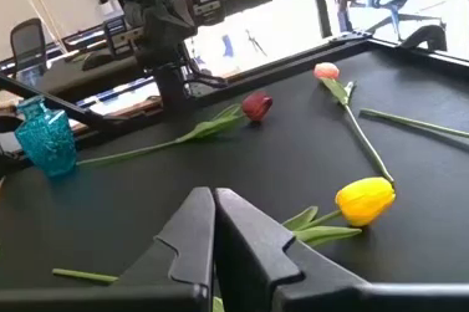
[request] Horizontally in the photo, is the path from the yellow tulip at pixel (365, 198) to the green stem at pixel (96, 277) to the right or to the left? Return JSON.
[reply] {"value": "left"}
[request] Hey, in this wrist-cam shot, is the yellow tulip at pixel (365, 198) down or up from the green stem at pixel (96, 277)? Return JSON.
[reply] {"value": "up"}
